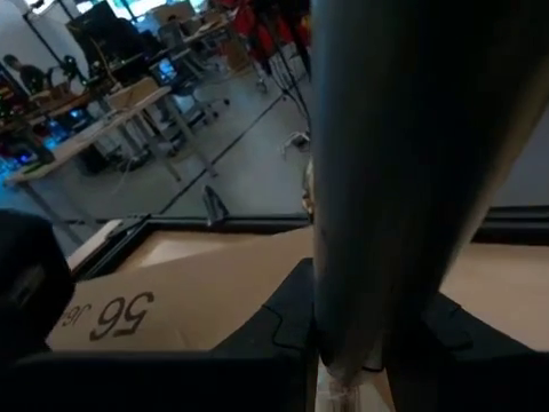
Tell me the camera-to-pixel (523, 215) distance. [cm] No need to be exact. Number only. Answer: 31
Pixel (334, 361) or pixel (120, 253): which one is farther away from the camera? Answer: pixel (120, 253)
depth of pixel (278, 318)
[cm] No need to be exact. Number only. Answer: 7
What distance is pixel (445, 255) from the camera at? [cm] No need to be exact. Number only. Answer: 5
